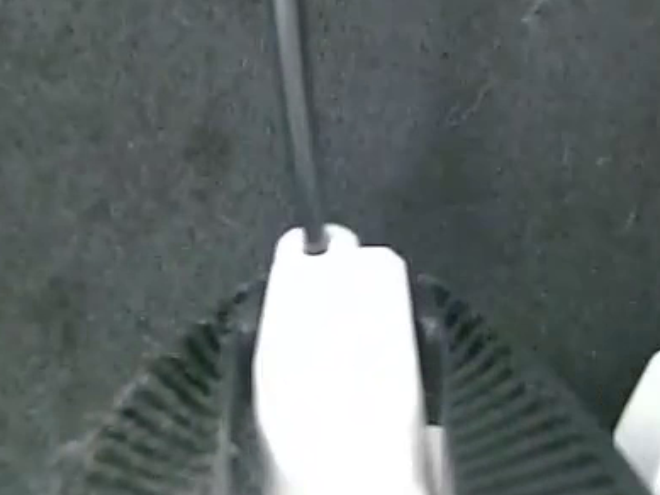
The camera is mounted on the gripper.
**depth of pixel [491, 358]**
Approx. 4.2 inches

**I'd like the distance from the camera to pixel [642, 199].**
Approx. 5.7 inches

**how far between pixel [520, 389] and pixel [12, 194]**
Approx. 3.6 inches

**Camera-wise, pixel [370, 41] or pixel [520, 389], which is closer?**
Pixel [520, 389]

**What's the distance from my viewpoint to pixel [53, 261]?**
Approx. 5.4 inches

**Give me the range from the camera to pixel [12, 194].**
Approx. 5.4 inches

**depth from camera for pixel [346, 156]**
Approx. 5.5 inches

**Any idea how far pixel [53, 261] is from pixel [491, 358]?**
Approx. 3.1 inches

